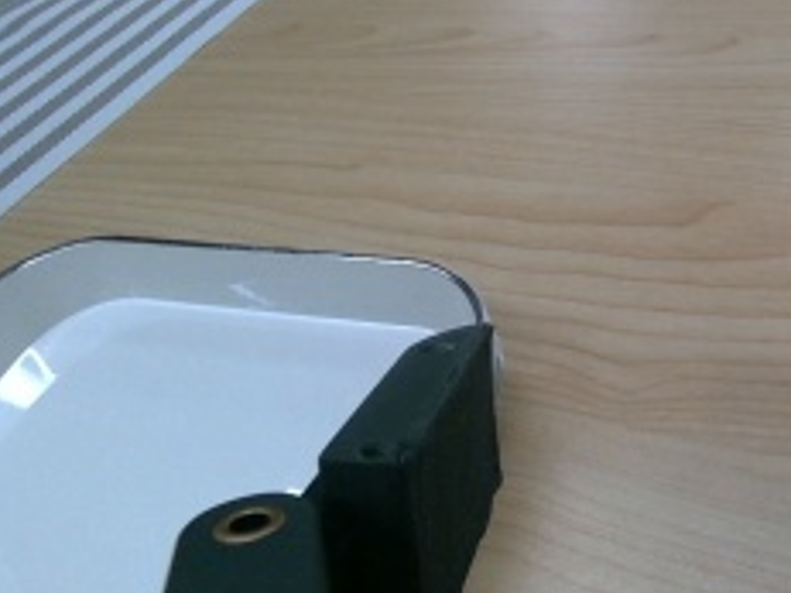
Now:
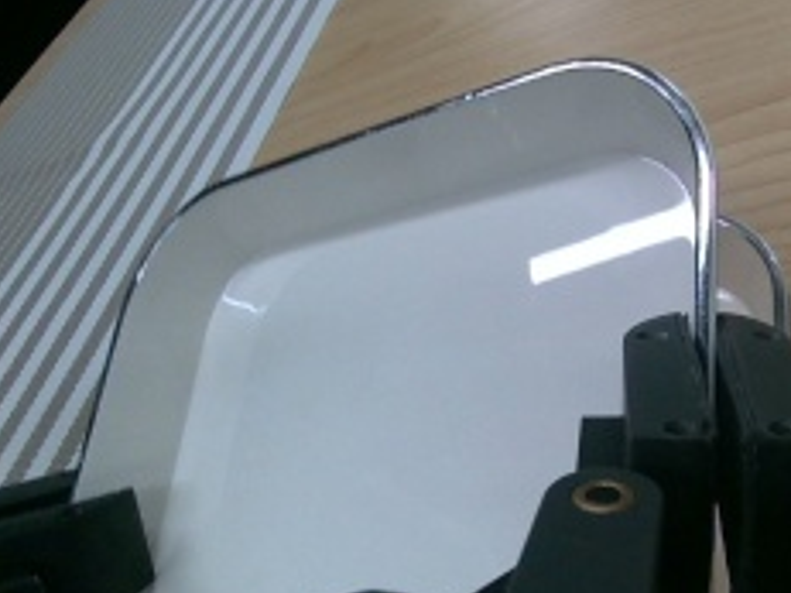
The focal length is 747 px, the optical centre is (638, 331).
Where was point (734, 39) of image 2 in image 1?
[603, 152]
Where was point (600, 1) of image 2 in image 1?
[514, 69]
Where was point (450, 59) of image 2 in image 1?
[363, 71]
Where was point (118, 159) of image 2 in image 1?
[18, 43]
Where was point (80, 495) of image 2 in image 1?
out of view
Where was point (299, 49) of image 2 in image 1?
[238, 4]
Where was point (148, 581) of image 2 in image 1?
out of view
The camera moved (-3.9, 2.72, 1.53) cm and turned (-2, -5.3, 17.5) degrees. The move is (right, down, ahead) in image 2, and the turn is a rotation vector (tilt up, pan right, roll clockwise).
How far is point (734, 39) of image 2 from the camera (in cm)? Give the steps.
Same point in image 1: (603, 152)
Lens distortion: small
Corrected for the turn = (603, 152) rotated by (2, 5.3, -17.5) degrees = (615, 134)
Parallax in x = 615 − 734 = -119 px
Pixels from centre = 615 − 638 = -23 px
Depth = (focal length × move right − pixels from centre × move ahead) / parallax = (747 × (-3.9) − (-23) × 1.53) / (-119) = (-2913.3 − (-35.19)) / (-119) = -2878.11 / (-119) = 24.2 cm
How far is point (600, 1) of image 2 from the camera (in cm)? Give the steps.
Same point in image 1: (514, 69)
Lens distortion: small
Corrected for the turn = (514, 69) rotated by (2, 5.3, -17.5) degrees = (506, 83)
Parallax in x = 506 − 600 = -94 px
Pixels from centre = 506 − 638 = -132 px
Depth = (focal length × move right − pixels from centre × move ahead) / parallax = (747 × (-3.9) − (-132) × 1.53) / (-94) = (-2913.3 − (-201.96)) / (-94) = -2711.34 / (-94) = 28.8 cm
